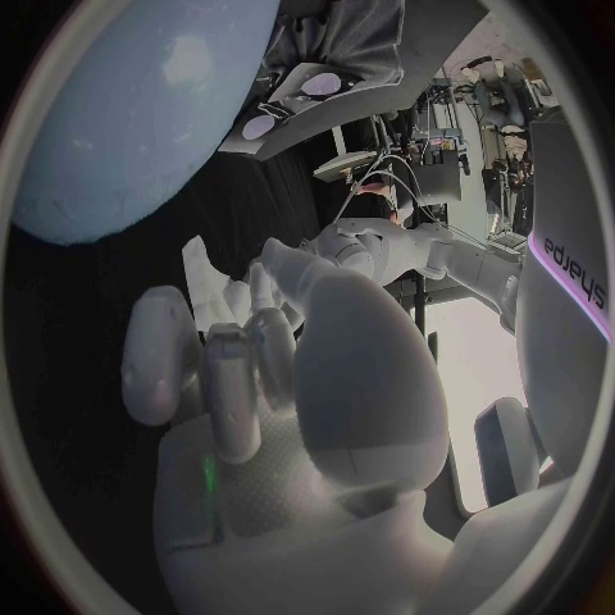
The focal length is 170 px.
What's the depth to the surface at (187, 218)? -> 22.9 inches.
quick q: the surface at (178, 259) under 9.1 inches from the cam? Reply YES or NO. -> NO.
Say the depth of the surface at (291, 226). -> 66.0 inches.
Estimate the depth separation of the surface at (232, 221) relative to the surface at (400, 136). -> 13.7 inches.
